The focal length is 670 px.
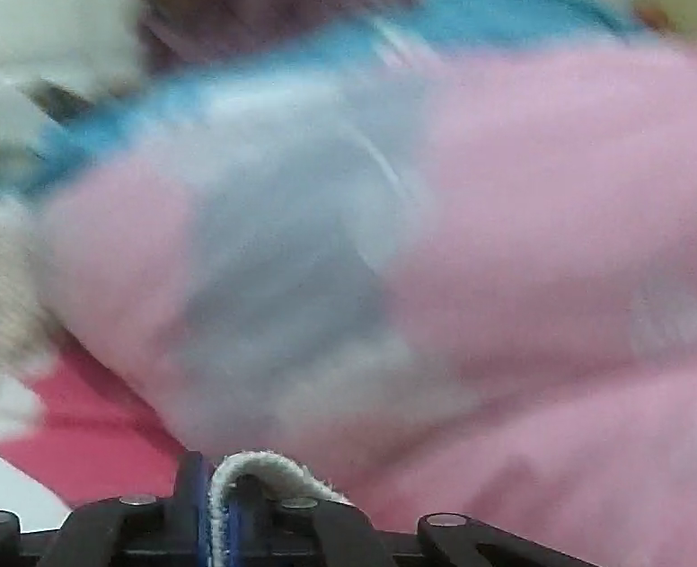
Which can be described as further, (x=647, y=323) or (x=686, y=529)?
(x=647, y=323)

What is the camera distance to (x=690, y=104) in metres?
0.272

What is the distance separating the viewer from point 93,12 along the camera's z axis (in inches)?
42.37

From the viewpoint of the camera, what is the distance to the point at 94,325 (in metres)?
0.431

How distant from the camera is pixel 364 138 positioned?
324mm

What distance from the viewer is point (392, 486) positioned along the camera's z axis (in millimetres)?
325

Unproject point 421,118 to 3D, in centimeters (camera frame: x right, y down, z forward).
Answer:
(3.7, -7.9, 31.9)

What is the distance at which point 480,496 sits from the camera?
281 millimetres

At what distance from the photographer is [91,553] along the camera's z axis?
78 mm

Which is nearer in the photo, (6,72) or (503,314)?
(503,314)

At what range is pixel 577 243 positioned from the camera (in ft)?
0.884

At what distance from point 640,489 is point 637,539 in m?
0.019

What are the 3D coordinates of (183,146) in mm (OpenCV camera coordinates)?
(-91, -78, 369)

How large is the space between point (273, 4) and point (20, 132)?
0.554m

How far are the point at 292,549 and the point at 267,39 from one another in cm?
78.5

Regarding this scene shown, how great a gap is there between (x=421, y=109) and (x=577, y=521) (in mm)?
199

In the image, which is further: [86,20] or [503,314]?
[86,20]

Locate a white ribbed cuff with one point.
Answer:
(266, 472)
